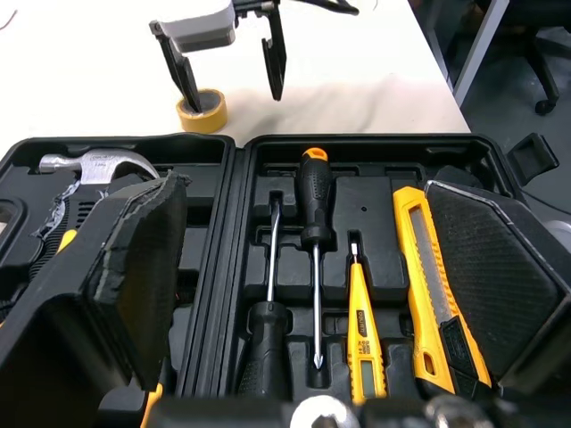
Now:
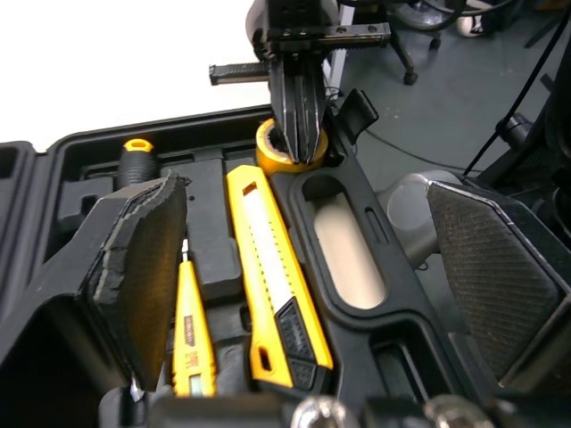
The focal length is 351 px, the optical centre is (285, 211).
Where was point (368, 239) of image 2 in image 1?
hidden
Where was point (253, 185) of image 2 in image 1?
[418, 206]
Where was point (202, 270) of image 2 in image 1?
[372, 274]
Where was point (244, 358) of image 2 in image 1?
[410, 357]
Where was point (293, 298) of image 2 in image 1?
[457, 317]
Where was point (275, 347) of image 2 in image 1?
[439, 355]
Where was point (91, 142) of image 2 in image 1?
[282, 145]
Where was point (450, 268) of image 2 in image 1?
on the gripper
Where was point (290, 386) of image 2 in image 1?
[453, 393]
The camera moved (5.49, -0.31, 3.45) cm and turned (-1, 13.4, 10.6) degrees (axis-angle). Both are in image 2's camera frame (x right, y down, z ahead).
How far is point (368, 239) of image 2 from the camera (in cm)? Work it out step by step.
Match in image 1: hidden, so can't triangulate
Depth ≈ 20.4 cm
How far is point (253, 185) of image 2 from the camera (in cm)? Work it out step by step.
Match in image 1: (418, 206)
Lens distortion: small
With the camera's turn undone = (418, 206) rotated by (1, -13.4, -10.6) degrees = (327, 185)
Parallax in x = 327 - 253 = 74 px
Pixels from centre = 327 - 285 = 42 px
Depth = (focal length · move right - pixels from centre · move ahead) / parallax = (351 · 5.49 - 42 · 3.45) / 74 = (1926.99 - 144.9) / 74 = 1782.09 / 74 = 24.1 cm
